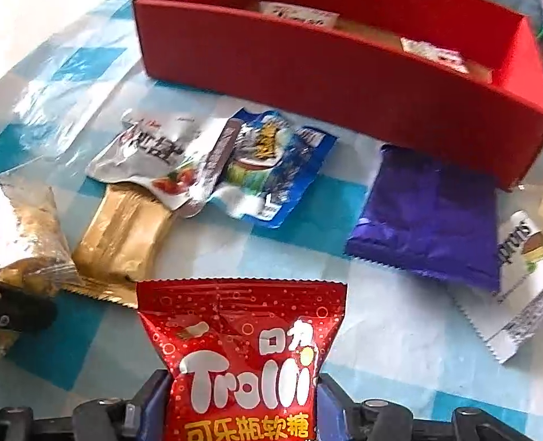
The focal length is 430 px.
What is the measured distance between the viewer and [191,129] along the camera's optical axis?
0.839 feet

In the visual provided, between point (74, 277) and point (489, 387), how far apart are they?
0.20 metres

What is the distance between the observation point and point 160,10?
260mm

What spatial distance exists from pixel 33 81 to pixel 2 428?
34.5 centimetres

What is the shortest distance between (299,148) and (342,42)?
2.74 inches

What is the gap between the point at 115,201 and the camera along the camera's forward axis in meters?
0.23

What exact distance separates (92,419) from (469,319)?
0.19 m

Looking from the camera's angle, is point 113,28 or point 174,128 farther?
point 113,28

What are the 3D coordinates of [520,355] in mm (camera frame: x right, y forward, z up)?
(135, 192, -66)

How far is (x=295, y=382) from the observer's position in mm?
130

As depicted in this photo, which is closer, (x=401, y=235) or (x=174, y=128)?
(x=401, y=235)

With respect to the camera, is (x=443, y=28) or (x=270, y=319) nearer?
(x=270, y=319)

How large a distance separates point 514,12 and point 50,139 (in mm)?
404

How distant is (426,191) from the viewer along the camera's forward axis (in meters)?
0.23

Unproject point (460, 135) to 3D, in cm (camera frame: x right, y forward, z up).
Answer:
(11.7, 24.6, 5.6)

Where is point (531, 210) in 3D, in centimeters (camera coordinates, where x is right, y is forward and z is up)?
(17.6, 25.2, 1.3)

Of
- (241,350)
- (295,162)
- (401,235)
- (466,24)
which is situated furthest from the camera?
(466,24)

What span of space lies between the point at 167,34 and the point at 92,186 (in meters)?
0.12

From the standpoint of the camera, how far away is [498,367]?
188 mm

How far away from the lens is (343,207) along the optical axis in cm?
24.1

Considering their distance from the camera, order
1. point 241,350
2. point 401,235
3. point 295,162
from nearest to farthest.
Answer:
point 241,350, point 401,235, point 295,162

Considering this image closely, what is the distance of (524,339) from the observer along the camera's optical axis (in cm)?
18.3

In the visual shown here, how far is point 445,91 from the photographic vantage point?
0.751 feet
